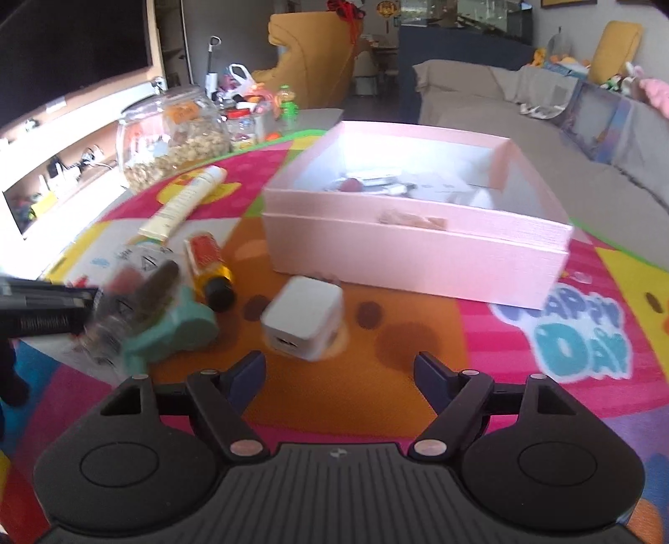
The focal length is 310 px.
Can you measure the open pink box at [418, 247] to point [171, 154], in centimetres?
=> 61.2 cm
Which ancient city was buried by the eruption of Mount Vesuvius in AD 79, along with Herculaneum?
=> Pompeii
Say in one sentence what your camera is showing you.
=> My black gripper is over a table with a colourful cartoon-patterned cover, which holds a pink box, a small white cube and other small items, with a living room behind.
Tell me the distance between the camera and the open pink box at [418, 247]. I need it in centimetres.
=> 18.3 cm
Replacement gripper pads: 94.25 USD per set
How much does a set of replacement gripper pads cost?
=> 94.25 USD
Can you tell if the white charger cube at [302, 323] is closer to the camera than point [372, 66]?
=> yes
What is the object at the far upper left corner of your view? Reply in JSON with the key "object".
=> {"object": "television"}
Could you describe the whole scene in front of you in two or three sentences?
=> I'm looking across a table with a bright patterned cover, where an open pink box sits near a white cube, a small bottle with a black cap, a white tube and a teal object. A large clear jar and some other clutter stand towards the back left. Beyond the table are a light-coloured sofa with things piled on it and a yellowish armchair.
